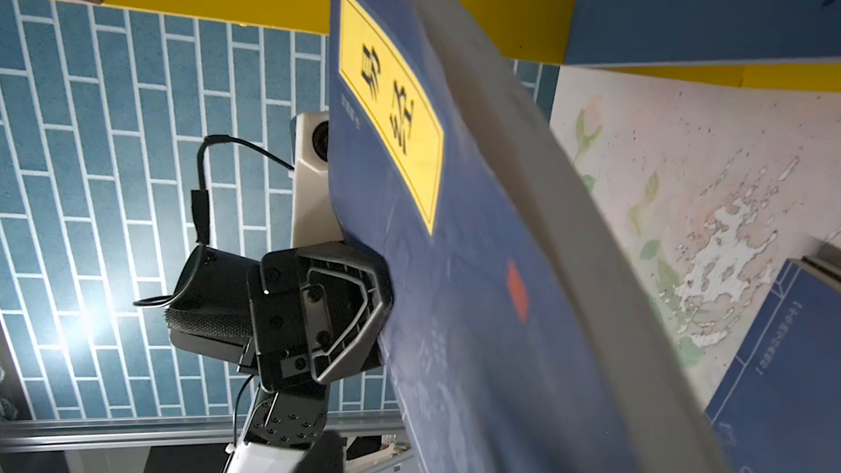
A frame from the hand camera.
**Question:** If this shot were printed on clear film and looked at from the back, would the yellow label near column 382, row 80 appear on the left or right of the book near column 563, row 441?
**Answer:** right

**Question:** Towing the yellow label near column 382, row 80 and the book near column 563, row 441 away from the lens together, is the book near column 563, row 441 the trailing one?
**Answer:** yes

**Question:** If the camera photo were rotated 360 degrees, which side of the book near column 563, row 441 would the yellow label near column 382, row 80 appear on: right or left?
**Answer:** left

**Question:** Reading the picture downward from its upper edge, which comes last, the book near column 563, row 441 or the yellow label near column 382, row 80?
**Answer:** the book

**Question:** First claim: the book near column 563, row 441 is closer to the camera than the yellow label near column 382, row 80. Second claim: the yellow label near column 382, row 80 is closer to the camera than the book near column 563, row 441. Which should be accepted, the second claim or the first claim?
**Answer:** the first claim

